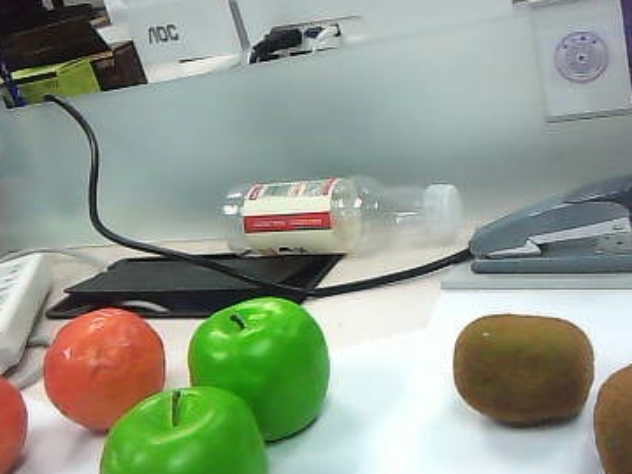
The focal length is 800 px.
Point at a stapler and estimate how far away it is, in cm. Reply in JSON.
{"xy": [581, 232], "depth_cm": 52.8}
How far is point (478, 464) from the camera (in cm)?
39.7
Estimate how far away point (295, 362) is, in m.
0.436
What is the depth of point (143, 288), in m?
0.692
